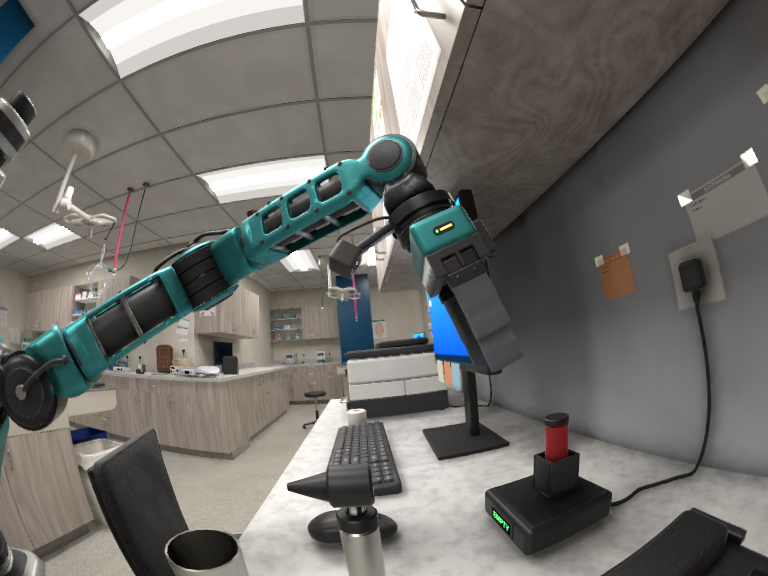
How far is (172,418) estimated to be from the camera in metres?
2.40

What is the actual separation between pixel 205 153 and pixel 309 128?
914 millimetres

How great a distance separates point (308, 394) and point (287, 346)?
311.4 cm

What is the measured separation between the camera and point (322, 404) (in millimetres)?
5902

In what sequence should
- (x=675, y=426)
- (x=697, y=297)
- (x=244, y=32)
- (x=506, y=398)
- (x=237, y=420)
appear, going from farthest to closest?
(x=237, y=420), (x=244, y=32), (x=506, y=398), (x=675, y=426), (x=697, y=297)

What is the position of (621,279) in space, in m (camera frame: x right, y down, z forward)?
(0.400, -0.014, 0.376)

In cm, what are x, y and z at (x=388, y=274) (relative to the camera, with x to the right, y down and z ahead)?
(1.8, -5.5, 118.2)

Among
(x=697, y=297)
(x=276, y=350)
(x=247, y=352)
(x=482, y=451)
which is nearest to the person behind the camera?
(x=697, y=297)

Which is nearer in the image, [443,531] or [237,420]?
[443,531]

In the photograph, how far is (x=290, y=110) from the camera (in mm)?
1686

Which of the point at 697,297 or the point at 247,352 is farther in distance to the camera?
the point at 247,352

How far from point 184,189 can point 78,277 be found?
12.082ft

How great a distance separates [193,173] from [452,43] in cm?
270.0

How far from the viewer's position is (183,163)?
192.6 centimetres

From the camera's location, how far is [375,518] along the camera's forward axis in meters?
0.16

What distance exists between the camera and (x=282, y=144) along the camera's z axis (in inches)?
79.81

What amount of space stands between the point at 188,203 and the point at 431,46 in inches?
125.29

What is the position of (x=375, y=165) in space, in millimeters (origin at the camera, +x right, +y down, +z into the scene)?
(-8, -118, 263)

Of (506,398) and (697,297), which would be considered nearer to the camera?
(697,297)

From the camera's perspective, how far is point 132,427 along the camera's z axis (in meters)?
2.29

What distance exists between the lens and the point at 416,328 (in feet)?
23.14

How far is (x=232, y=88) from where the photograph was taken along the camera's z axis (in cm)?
136.7

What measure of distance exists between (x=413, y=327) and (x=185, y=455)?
5.63 m
